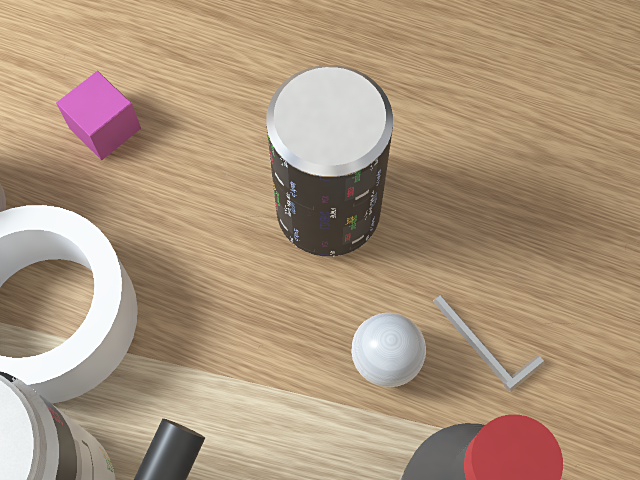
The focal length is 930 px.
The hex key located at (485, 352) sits 55.0 centimetres from the camera.
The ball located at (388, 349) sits 51.3 centimetres from the camera.
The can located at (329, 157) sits 46.9 centimetres from the camera.
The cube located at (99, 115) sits 57.9 centimetres from the camera.
